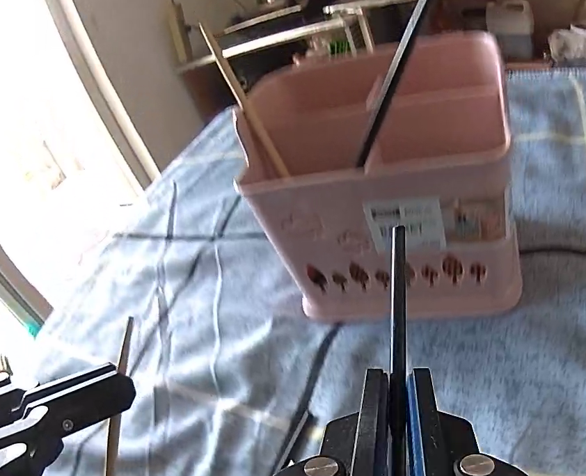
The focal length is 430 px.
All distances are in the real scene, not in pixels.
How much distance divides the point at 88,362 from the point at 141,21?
1.378 metres

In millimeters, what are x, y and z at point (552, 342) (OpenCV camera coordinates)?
(140, 56, 198)

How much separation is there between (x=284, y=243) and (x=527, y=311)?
15.0cm

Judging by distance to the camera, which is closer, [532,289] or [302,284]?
[532,289]

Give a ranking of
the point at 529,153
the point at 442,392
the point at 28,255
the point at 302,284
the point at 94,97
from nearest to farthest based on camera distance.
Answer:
the point at 442,392, the point at 302,284, the point at 529,153, the point at 94,97, the point at 28,255

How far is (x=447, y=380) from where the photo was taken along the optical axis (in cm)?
21.3

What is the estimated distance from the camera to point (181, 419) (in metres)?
0.265

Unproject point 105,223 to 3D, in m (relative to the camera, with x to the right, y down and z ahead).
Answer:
(-1.146, -0.104, 2.425)

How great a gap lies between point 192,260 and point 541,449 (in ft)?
1.073

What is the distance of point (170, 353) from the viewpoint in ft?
1.042

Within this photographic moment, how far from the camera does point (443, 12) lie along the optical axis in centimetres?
128.6

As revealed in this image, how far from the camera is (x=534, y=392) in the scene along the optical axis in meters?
0.183

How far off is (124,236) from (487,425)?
0.458 metres

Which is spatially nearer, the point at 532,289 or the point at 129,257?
the point at 532,289

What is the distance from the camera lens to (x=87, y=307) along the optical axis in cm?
42.7

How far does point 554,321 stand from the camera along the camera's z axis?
20.7 cm

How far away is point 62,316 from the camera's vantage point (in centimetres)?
43.8
